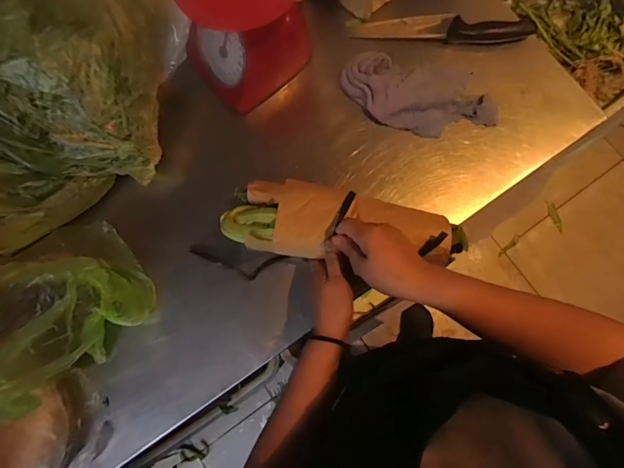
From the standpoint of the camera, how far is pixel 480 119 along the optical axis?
563mm

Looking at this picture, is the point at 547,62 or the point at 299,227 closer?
the point at 299,227

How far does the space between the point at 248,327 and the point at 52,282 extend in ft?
0.80

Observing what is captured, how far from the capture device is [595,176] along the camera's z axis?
4.487 ft

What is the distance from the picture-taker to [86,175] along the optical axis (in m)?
0.56

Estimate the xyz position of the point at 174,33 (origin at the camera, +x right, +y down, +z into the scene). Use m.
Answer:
(-0.200, -0.297, 0.567)

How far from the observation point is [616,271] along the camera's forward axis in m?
1.32

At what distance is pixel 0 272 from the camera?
0.53 m

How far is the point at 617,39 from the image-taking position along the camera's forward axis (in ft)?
2.86

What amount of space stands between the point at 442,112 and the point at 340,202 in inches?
9.02

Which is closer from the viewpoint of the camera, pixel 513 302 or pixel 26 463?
pixel 513 302

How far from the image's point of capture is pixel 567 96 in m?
0.58

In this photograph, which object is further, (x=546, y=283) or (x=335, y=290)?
(x=546, y=283)

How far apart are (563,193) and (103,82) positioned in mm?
1497

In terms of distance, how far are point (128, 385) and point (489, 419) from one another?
496 mm

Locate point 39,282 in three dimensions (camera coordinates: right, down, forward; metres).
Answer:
(-0.311, 0.054, 0.464)

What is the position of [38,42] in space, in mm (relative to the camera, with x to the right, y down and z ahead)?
(-305, -216, 444)

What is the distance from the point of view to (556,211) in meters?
1.37

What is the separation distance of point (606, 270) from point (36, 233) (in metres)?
1.67

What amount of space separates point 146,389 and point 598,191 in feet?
5.23

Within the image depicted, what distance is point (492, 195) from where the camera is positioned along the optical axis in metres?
0.56

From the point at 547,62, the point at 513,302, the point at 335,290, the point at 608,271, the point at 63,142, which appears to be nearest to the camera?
the point at 513,302

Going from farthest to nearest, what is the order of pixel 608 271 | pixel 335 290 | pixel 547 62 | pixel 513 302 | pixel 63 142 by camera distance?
pixel 608 271 → pixel 547 62 → pixel 63 142 → pixel 335 290 → pixel 513 302
